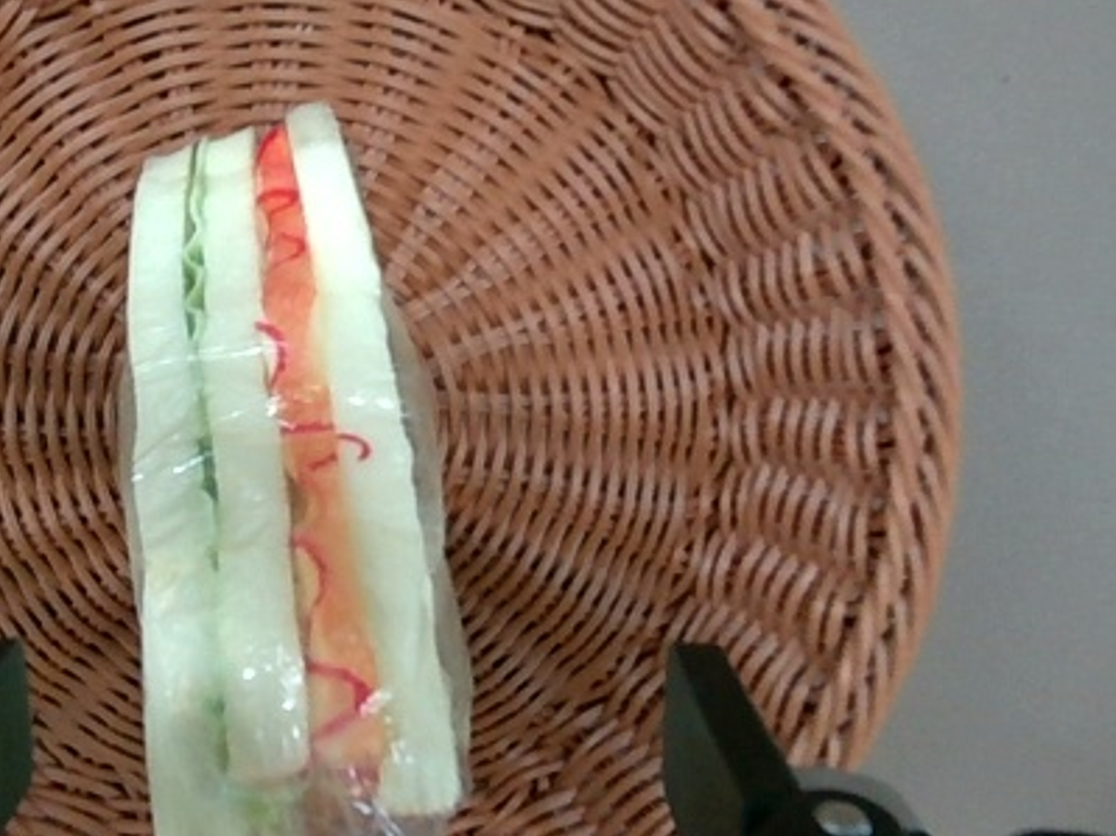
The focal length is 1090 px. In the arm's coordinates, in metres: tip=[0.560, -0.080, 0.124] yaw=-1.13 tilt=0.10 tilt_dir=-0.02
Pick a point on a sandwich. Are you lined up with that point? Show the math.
Sandwich: at (275, 552)
Going straight down, the gripper lands at: (355, 655)
Error right in the picture ≈ -0.014 m
Error up in the picture ≈ 0.013 m
Picture right, in the arm's axes = (cos(yaw), sin(yaw)) = (cos(-1.13), sin(-1.13)) = (0.427, -0.904)
Picture up, in the arm's axes = (-sin(yaw), cos(yaw)) = (0.904, 0.427)
Move = error right × picture right + error up × picture up = -0.014 × (0.427, -0.904) + 0.013 × (0.904, 0.427) = (0.006, 0.018) m
Goal = tip + move = (0.560, -0.080) + (0.006, 0.018) = (0.566, -0.062) m
Length of the move = √(0.006² + 0.018²) = 0.019 m
Lined up (within 0.02 m)? 0.019 < 0.02, so yes
